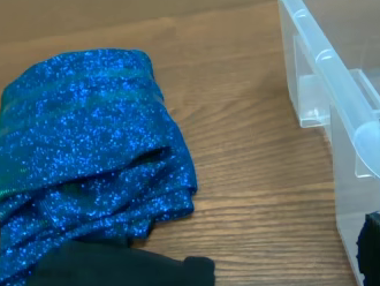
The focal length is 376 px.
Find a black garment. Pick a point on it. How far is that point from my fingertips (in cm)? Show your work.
Where the fingertips would meet: pixel (174, 229), depth: about 9.5 cm
Black garment: pixel (120, 275), depth: about 22.2 cm
Forward = object depth - fingertip depth = 22.2 - 9.5 = 12.7 cm
Right of the fingertips: about -3.3 cm
Down from the fingertips: about 7.2 cm
Distance = sqrt(forward^2 + right^2 + down^2) = sqrt(12.7^2 + (-3.3)^2 + 7.2^2) = 15.0 cm
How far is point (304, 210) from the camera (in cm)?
26.5
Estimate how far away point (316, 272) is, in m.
0.228
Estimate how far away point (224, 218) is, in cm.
27.1
